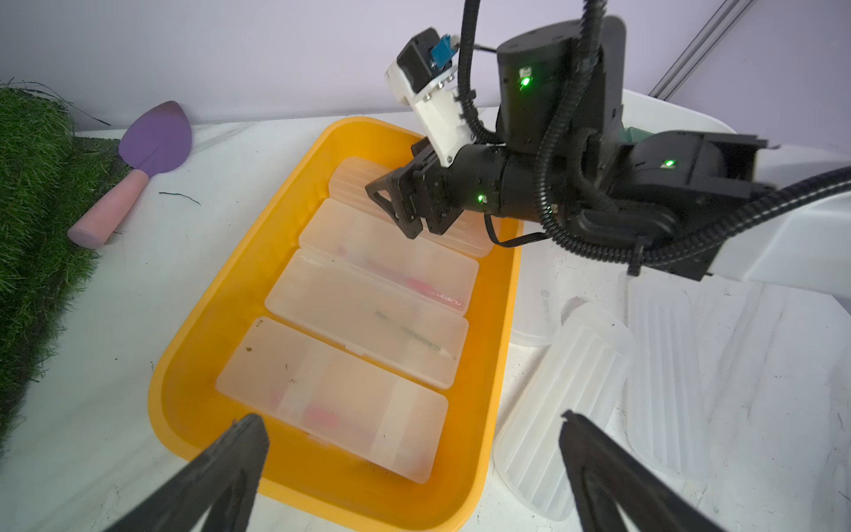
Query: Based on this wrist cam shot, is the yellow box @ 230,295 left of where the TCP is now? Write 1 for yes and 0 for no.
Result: 1
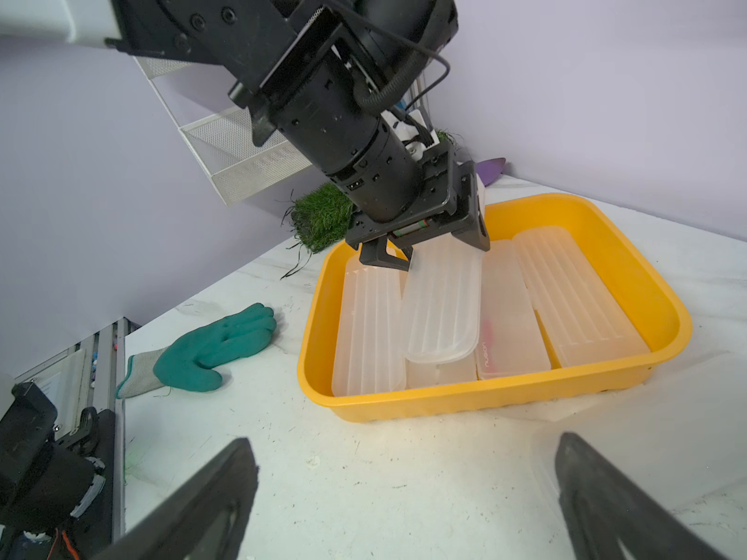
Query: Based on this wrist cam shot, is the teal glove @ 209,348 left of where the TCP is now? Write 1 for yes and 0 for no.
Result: 1
